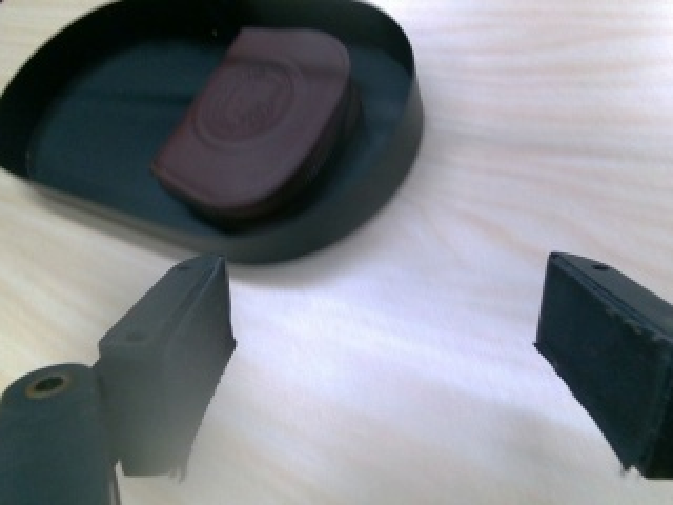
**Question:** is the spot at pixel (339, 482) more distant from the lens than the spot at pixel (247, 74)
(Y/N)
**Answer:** N.

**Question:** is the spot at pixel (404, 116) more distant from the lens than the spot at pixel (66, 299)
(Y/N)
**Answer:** N.

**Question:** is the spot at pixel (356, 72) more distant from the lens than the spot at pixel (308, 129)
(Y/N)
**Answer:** Y.

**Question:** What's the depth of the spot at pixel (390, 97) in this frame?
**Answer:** 237mm.

